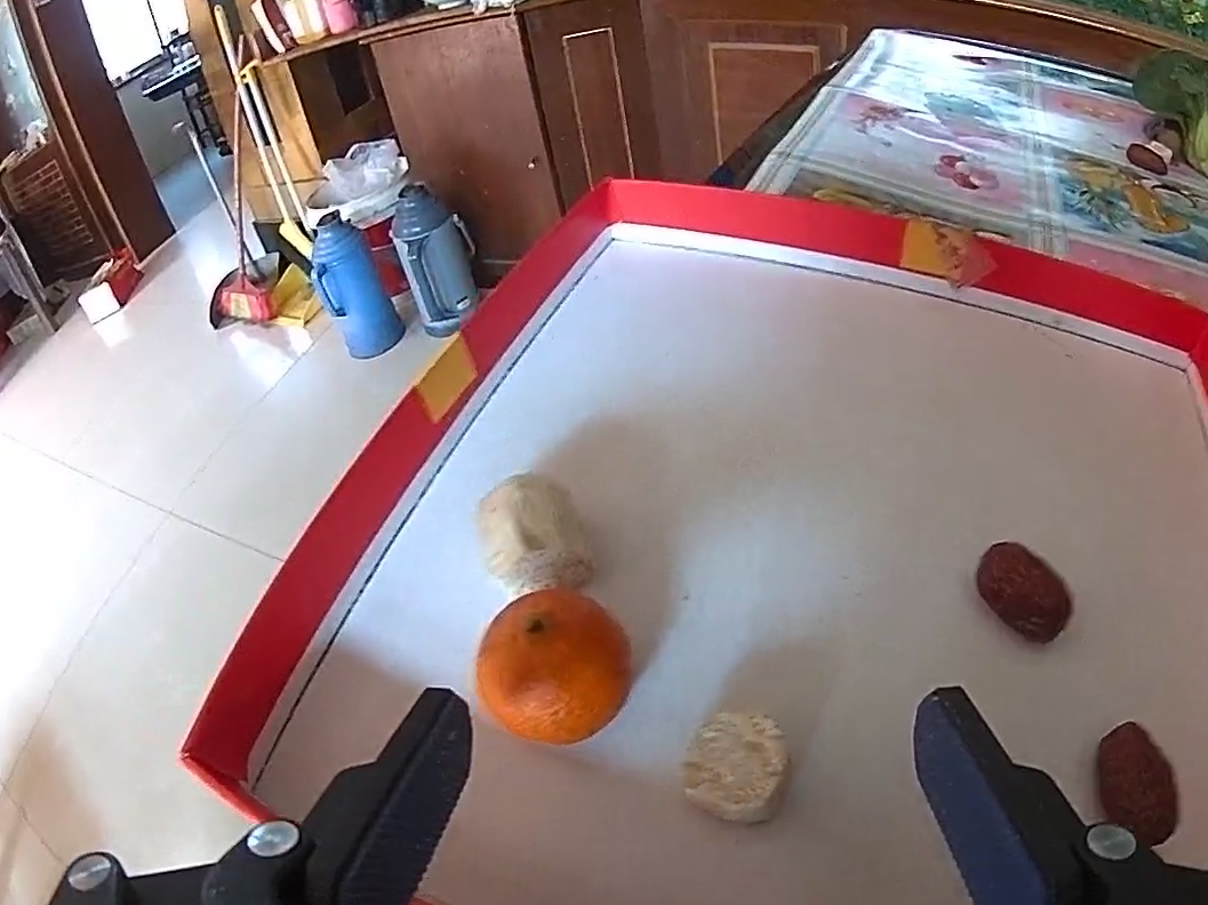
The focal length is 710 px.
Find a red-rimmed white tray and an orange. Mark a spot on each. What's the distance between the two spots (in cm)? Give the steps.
Red-rimmed white tray: at (789, 431), depth ≈ 20.6 cm
Orange: at (554, 663), depth ≈ 13.1 cm
Difference across the image ≈ 7.7 cm
Depth difference = 20.6 − 13.1 = 7.5 cm
Distance = √(difference across the image² + depth difference²) = √(7.7² + 7.5²) = 10.7 cm
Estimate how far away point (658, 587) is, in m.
0.174
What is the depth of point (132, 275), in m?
2.158
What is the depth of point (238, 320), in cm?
176.7
